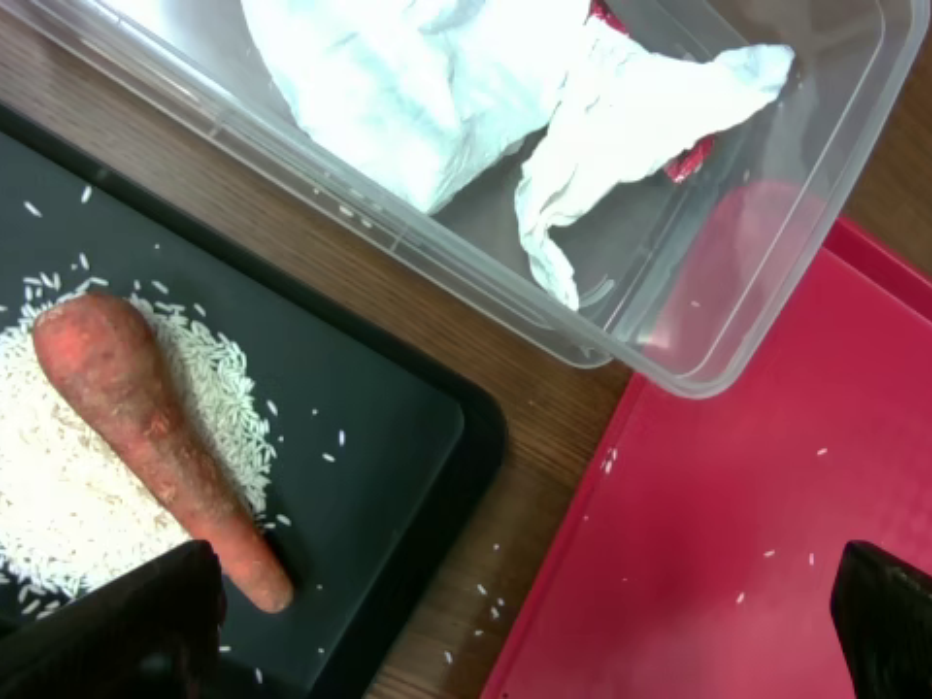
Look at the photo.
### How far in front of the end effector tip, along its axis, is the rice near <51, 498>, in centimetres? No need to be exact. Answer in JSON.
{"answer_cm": 12}

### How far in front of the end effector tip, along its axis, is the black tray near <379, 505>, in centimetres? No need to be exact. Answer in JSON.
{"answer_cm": 16}

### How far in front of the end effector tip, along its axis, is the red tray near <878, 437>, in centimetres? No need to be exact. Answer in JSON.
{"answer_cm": 24}

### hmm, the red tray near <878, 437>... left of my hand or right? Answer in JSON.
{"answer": "right"}

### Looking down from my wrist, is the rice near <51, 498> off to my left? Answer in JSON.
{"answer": true}

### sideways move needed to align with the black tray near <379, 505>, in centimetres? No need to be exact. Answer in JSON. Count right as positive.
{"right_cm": -7}

